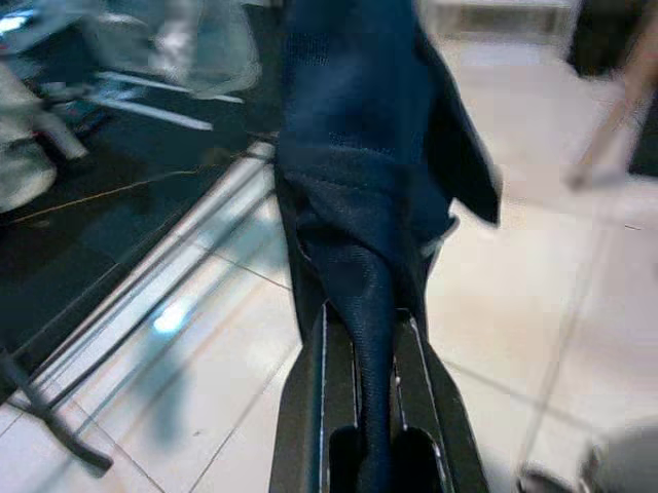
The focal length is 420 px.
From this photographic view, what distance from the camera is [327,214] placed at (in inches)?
4.04

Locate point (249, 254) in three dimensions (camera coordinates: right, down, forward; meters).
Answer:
(-0.227, 0.032, 1.150)

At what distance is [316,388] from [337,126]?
73mm

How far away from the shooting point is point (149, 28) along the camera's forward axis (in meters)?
0.76

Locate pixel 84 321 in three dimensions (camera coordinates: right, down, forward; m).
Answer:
(-0.665, 0.215, 1.109)

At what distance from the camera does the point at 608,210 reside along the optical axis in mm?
1054

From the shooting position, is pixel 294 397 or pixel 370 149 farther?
pixel 370 149

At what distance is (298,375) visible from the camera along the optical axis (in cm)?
7.6

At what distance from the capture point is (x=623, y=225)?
1.02 meters

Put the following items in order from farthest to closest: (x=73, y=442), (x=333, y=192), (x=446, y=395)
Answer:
(x=73, y=442) → (x=333, y=192) → (x=446, y=395)

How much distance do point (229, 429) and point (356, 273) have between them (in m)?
0.89

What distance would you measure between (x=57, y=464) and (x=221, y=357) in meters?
0.40

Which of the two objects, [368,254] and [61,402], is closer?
[368,254]

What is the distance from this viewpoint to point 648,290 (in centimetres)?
91.4

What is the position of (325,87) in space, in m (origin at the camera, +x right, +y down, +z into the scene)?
(-0.002, -0.045, 0.119)

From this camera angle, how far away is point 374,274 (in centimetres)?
8.7

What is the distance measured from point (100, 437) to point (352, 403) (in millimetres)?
1057

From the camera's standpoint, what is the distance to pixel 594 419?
0.78 m

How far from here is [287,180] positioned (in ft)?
0.39

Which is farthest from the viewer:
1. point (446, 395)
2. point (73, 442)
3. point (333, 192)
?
point (73, 442)

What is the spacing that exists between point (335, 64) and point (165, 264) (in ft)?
3.83

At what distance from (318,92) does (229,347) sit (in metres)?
0.94

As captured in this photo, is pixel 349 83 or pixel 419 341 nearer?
pixel 419 341
